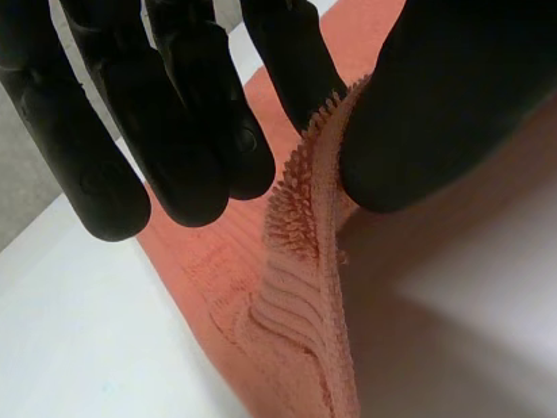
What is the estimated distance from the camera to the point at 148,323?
316mm

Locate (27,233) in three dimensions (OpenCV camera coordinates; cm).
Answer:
(-30.5, 3.0, 62.9)

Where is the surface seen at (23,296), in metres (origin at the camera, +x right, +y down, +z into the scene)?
(-0.240, 0.083, 0.484)

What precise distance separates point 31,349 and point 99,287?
70mm

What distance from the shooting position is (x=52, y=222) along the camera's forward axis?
1.956 feet

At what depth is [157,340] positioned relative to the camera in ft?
0.980

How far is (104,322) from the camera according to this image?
350 mm

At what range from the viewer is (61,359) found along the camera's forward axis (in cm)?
35.0

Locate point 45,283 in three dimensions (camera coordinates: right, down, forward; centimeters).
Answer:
(-21.3, 6.8, 47.2)

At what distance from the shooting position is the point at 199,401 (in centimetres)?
24.4

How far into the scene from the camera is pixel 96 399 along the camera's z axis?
0.962 ft

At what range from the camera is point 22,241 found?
2.027 ft

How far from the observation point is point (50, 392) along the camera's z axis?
32.7 centimetres
